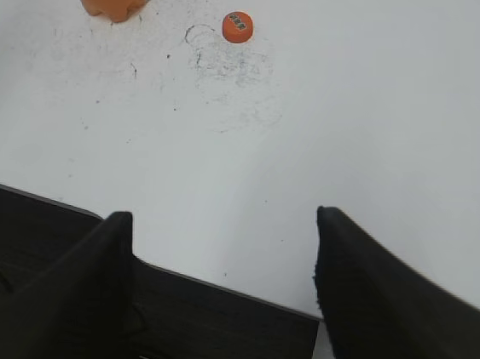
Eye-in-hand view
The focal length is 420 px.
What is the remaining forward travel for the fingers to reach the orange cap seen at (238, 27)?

That'd be 30.3 cm.

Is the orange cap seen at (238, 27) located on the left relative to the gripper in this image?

No.

